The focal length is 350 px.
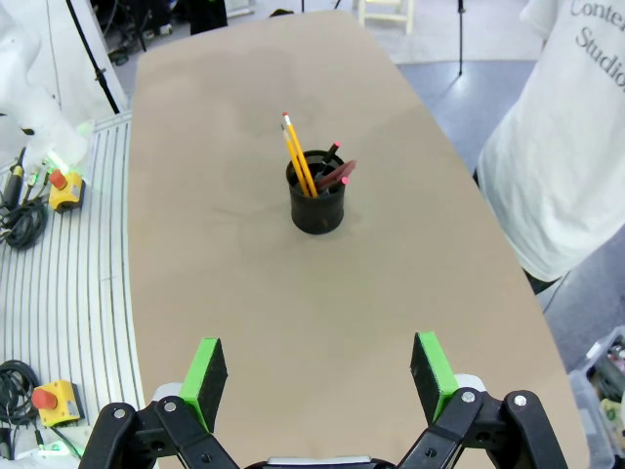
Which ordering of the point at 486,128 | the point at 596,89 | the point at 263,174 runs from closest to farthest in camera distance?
the point at 596,89, the point at 263,174, the point at 486,128

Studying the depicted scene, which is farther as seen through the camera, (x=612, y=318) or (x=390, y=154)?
(x=612, y=318)

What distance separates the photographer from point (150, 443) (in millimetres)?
89

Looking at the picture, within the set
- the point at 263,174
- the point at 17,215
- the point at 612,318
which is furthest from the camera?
the point at 612,318

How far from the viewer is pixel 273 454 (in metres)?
0.395

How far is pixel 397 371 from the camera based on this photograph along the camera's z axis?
0.442 meters

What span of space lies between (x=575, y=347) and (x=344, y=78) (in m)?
1.543

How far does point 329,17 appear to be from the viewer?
850mm

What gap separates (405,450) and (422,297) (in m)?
0.215

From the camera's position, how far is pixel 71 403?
19.54 inches

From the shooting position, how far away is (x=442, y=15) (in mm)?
2600

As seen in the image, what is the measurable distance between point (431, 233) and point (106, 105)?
1.904m

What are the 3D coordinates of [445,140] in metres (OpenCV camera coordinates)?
(0.253, -0.195, 0.625)

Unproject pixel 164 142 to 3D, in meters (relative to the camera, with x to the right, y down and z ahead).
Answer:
(-0.291, -0.197, 0.637)

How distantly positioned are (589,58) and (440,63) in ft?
7.252

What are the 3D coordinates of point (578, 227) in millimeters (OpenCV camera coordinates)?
(465, -27, 500)

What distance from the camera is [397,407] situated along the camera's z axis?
420mm

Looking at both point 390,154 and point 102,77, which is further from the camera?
point 102,77

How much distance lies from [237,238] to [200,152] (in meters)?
0.202

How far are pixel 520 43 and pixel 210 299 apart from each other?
340.4 centimetres

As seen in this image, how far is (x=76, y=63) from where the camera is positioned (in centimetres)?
133.9

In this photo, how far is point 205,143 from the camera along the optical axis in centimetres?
63.1
